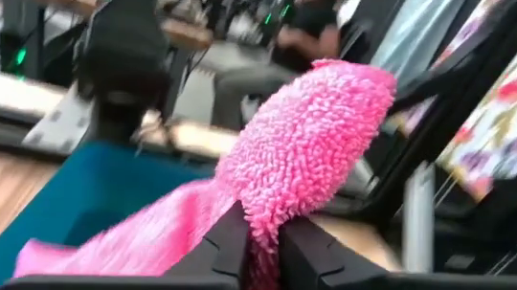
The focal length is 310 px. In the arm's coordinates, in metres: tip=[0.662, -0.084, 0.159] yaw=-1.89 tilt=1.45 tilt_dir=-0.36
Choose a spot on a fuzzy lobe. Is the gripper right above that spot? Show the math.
Fuzzy lobe: pixel (319, 141)
Going straight down, the gripper lands at: (263, 215)
Gap right in the picture ≈ 0.005 m
Gap up in the picture ≈ -0.005 m (as if seen from straight overhead; perspective puts the point's pixel above the landing spot)
Picture right, in the arm's axes = (cos(yaw), sin(yaw)) = (cos(-1.89), sin(-1.89)) = (-0.314, -0.949)
Picture up, in the arm's axes = (-sin(yaw), cos(yaw)) = (0.949, -0.314)
Move = gap right × picture right + gap up × picture up = 0.005 × (-0.314, -0.949) + (-0.005) × (0.949, -0.314) = (-0.006, -0.003) m
Target = tip + move = (0.662, -0.084) + (-0.006, -0.003) = (0.656, -0.087) m
Length of the move = √((-0.006)² + (-0.003)²) = 0.007 m
Lined up (within 0.02 m)? 0.007 < 0.02, so yes
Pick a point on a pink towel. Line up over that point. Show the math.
Pink towel: pixel (263, 227)
Going straight down, the gripper lands at: (263, 215)
Gap right in the picture ≈ -0.006 m
Gap up in the picture ≈ -0.022 m
Picture right, in the arm's axes = (cos(yaw), sin(yaw)) = (cos(-1.89), sin(-1.89)) = (-0.314, -0.949)
Picture up, in the arm's axes = (-sin(yaw), cos(yaw)) = (0.949, -0.314)
Move = gap right × picture right + gap up × picture up = -0.006 × (-0.314, -0.949) + (-0.022) × (0.949, -0.314) = (-0.019, 0.013) m
Target = tip + move = (0.662, -0.084) + (-0.019, 0.013) = (0.643, -0.071) m
Length of the move = √((-0.019)² + 0.013²) = 0.023 m
Lined up to begin with (within 0.02 m)? 0.023 ≥ 0.02, so no
